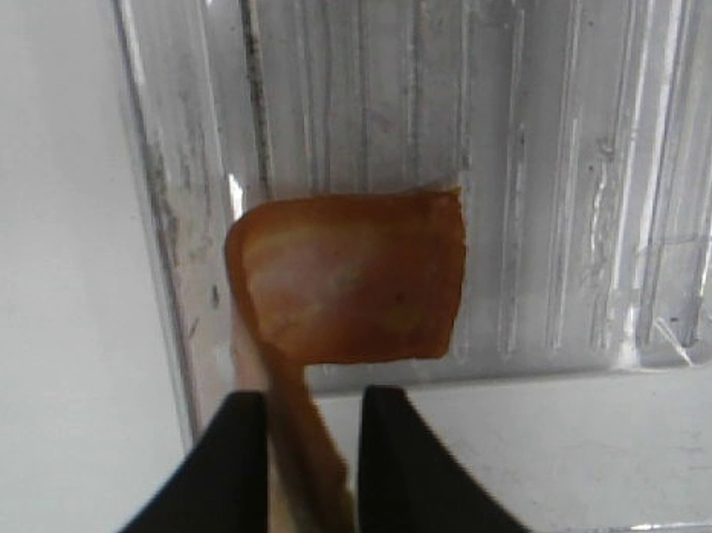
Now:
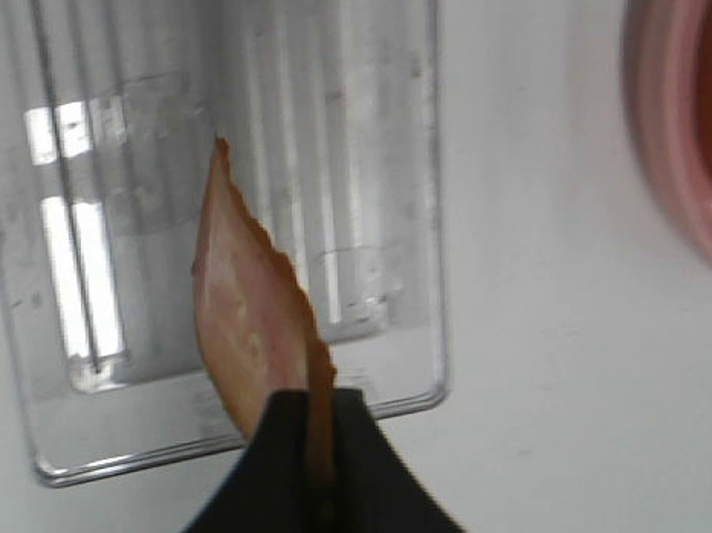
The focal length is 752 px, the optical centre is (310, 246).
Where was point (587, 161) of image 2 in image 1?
out of view
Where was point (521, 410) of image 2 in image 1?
out of view
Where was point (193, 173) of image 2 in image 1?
[460, 106]
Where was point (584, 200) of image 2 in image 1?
out of view
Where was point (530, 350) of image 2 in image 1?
out of view
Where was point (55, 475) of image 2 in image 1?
hidden
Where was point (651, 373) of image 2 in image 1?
out of view
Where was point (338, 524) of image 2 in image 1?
on the gripper
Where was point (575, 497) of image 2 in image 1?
out of view
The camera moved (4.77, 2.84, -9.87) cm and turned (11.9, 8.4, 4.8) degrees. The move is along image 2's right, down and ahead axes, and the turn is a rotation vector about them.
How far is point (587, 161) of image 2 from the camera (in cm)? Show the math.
Same point in image 1: out of view, so can't triangulate
Depth by eye ≈ 29.2 cm
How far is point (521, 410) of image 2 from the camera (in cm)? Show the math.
Same point in image 1: out of view, so can't triangulate
Depth by eye ≈ 31.3 cm
